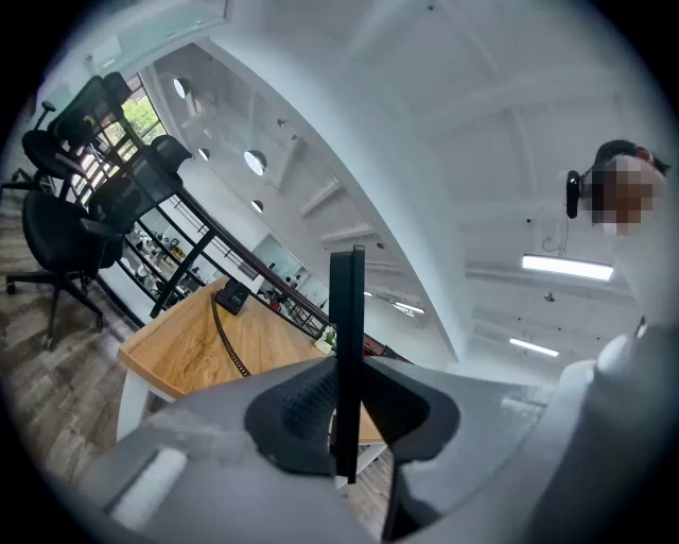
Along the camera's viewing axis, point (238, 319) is fifty-seven centimetres out.
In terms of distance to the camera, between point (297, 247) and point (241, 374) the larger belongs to point (297, 247).
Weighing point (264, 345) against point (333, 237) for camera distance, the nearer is point (264, 345).
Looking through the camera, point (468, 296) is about three hundred fourteen centimetres away.
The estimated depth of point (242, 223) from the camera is four hundred eighty-eight centimetres.
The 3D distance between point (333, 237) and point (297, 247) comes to one hundred sixty-eight centimetres.
